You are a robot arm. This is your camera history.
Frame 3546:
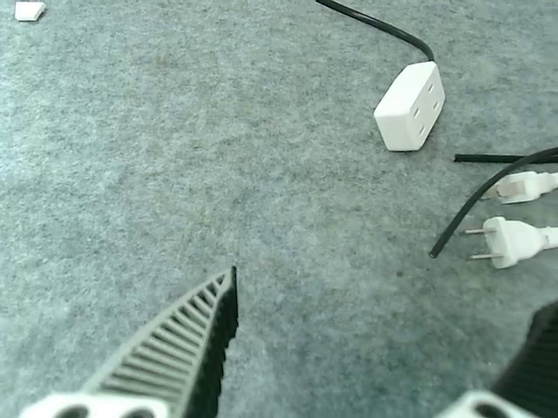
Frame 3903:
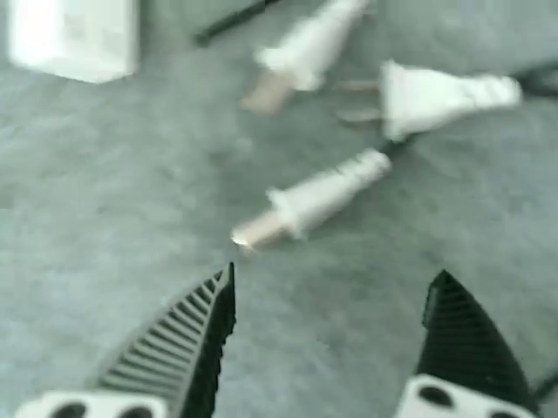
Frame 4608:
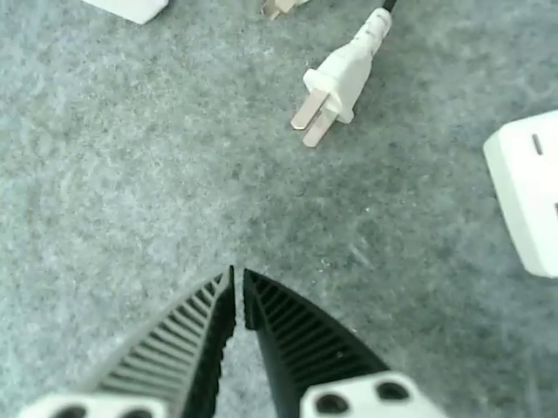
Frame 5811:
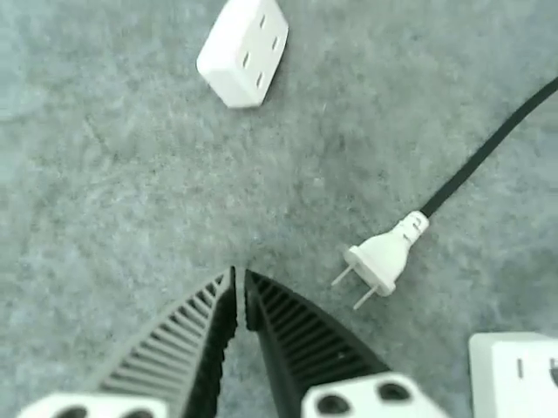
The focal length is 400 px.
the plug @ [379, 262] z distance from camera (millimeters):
152
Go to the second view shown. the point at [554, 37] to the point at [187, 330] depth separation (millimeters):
20
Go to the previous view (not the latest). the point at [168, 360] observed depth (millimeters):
89
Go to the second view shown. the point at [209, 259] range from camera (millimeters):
140
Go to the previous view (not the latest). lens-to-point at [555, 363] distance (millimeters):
124
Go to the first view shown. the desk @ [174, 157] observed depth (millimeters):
205
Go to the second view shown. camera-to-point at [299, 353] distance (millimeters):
146
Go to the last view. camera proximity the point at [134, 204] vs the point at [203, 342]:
point at [203, 342]
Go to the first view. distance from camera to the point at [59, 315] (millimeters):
173
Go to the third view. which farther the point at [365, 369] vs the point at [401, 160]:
point at [401, 160]
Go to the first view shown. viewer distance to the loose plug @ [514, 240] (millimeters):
161
